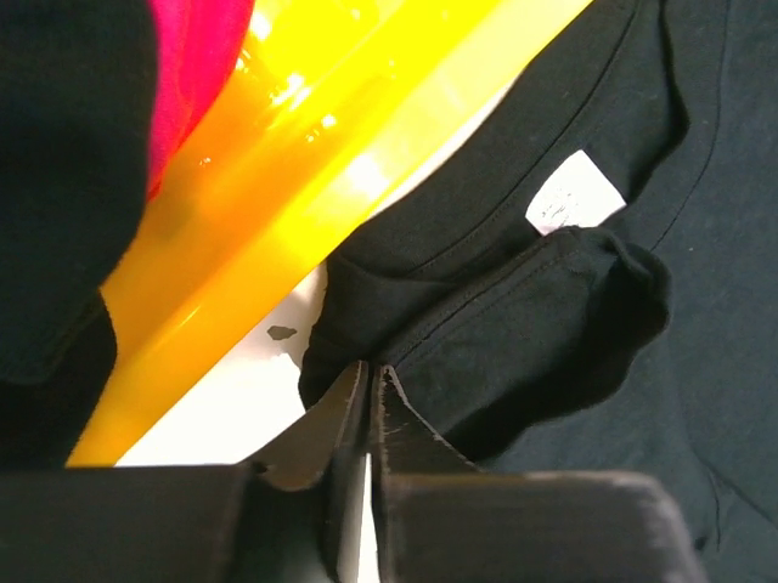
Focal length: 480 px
Input: Is the white label thinner than 7 centimeters across?
Output: yep
Input: As the frame is displayed, does the black cloth located at [550, 351] sit down or up from the white label?
Output: down
